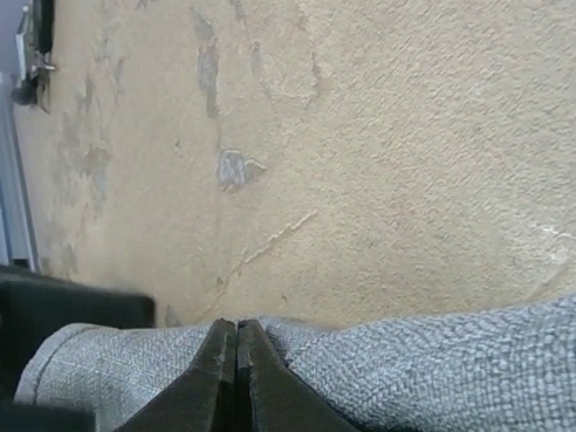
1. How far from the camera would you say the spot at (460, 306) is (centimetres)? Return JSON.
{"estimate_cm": 11}
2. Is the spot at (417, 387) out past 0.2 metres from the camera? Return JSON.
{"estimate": false}
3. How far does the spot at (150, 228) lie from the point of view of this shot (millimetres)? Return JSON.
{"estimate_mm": 235}
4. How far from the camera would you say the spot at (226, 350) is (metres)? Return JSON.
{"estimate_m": 0.12}
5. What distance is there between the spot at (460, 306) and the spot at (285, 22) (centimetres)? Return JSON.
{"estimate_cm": 9}
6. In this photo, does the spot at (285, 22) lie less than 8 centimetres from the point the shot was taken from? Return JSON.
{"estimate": false}
